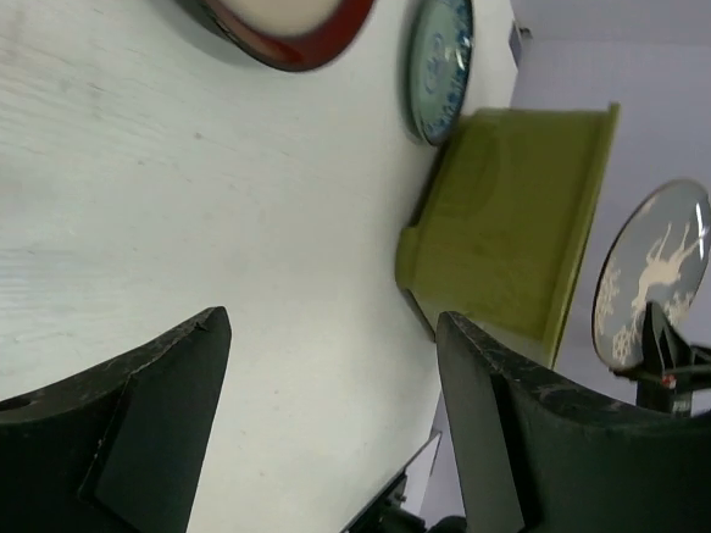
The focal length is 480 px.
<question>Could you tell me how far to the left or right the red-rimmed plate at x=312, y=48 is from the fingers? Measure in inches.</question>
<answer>0.6 in left</answer>
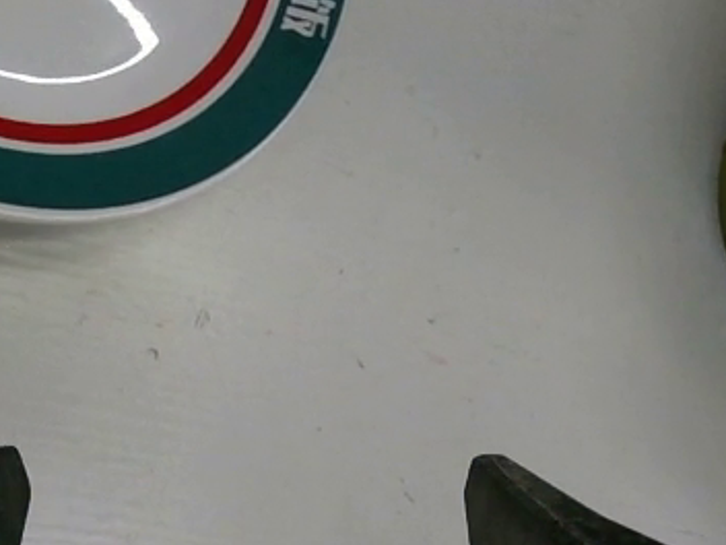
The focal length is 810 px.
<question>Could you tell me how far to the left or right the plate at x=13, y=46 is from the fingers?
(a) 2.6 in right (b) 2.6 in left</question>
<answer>b</answer>
